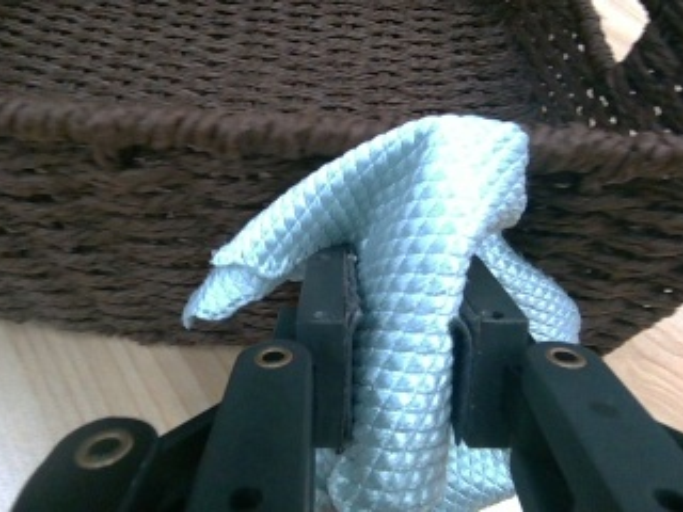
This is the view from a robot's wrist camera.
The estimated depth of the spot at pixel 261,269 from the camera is 10cm.
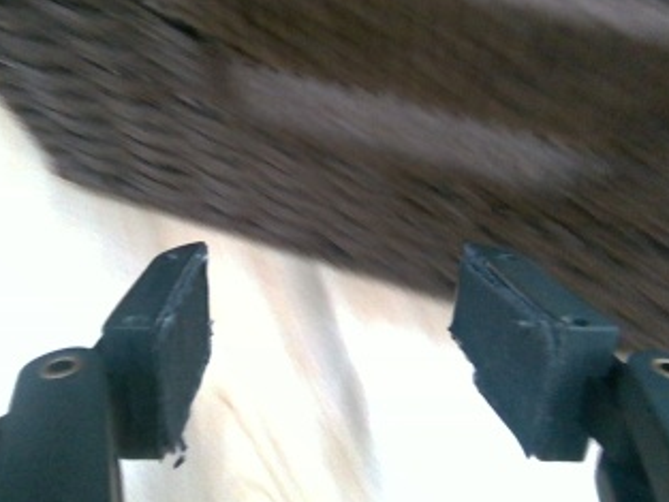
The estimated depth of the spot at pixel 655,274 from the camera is 13cm.
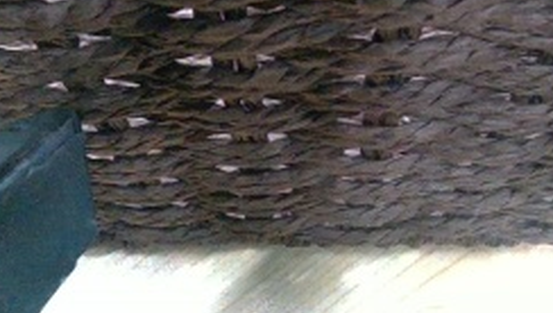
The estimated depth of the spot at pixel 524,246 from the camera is 15cm.
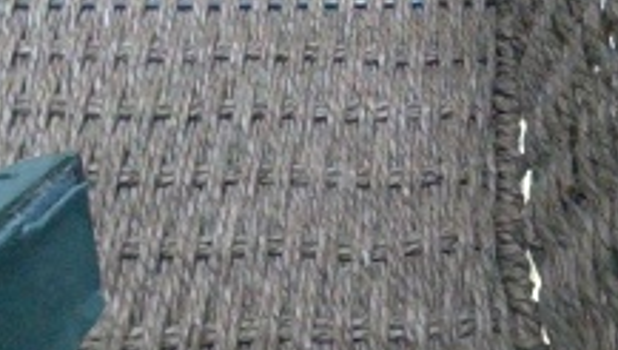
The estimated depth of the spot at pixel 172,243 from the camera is 20cm.
